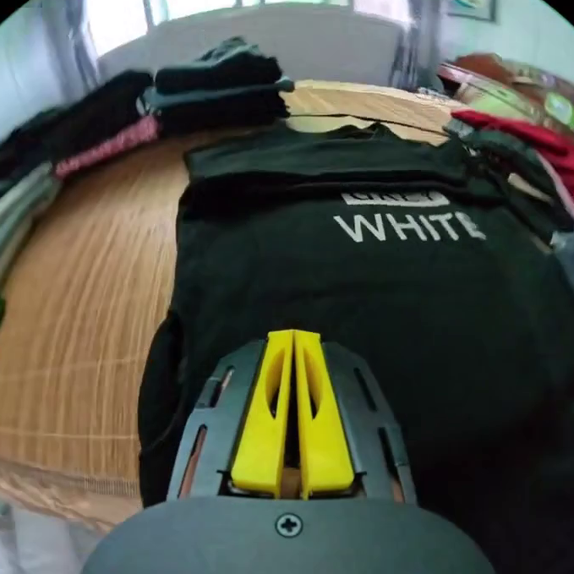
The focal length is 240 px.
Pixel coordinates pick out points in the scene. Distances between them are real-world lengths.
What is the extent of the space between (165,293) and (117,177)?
49.7 centimetres

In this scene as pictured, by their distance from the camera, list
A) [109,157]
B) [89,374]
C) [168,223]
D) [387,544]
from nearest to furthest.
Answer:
1. [387,544]
2. [89,374]
3. [168,223]
4. [109,157]

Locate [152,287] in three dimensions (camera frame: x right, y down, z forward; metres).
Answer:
(-0.167, -0.006, 0.273)

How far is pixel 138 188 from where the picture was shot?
44.6 centimetres

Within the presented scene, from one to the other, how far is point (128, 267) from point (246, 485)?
0.338 metres

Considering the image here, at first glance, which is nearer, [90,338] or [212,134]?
[90,338]

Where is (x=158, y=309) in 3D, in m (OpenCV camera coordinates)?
(-0.148, 0.021, 0.252)

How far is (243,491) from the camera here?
4.9 cm

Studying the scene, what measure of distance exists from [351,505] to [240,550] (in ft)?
0.093

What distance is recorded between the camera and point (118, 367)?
20.7 cm

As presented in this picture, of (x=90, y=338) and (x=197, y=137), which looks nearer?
(x=90, y=338)

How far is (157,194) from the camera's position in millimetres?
417

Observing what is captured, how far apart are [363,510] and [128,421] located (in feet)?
0.757

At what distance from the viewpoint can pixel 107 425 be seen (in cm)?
16.8

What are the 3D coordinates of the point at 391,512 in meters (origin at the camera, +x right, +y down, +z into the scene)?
(0.026, 0.052, 0.036)

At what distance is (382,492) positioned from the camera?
0.046m

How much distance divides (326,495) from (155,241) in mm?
370

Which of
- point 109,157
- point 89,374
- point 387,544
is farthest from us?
point 109,157

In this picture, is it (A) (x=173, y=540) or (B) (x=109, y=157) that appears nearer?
(A) (x=173, y=540)

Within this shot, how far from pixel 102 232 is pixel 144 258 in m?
0.156

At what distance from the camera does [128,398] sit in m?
0.187

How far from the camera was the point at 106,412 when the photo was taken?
0.579 feet

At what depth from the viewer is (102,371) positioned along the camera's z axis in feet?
0.667
